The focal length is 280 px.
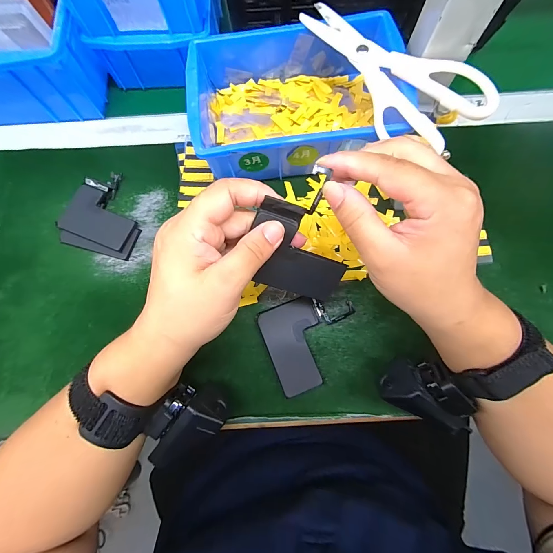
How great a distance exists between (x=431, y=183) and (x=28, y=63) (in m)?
0.363

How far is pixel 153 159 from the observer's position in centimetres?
31.9

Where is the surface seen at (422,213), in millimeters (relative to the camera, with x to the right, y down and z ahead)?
(74, -32, 144)

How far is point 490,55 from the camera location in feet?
4.229

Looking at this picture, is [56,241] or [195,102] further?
[56,241]

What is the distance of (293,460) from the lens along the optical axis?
312 millimetres

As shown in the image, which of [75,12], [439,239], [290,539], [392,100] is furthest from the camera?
[75,12]

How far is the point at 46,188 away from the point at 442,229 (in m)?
0.385

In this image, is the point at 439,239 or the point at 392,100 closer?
the point at 439,239

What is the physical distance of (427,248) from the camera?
14.6 centimetres

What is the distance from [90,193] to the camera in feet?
0.975

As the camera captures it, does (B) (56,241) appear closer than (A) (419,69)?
No

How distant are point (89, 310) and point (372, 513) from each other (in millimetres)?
298

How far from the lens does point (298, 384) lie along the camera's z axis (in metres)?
0.243

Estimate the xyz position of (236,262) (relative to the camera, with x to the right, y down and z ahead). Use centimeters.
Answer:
(-2.3, -0.8, 16.2)

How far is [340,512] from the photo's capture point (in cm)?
21.4

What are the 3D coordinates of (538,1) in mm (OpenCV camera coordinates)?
(1008, -1057, 1093)

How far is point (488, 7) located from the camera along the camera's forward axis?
21.1cm

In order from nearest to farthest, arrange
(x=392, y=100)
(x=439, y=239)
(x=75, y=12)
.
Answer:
(x=439, y=239)
(x=392, y=100)
(x=75, y=12)

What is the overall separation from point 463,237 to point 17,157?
441mm

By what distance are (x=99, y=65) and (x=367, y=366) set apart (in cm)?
43.1

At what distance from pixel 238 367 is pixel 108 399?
0.108 meters

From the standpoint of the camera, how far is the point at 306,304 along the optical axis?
0.264m
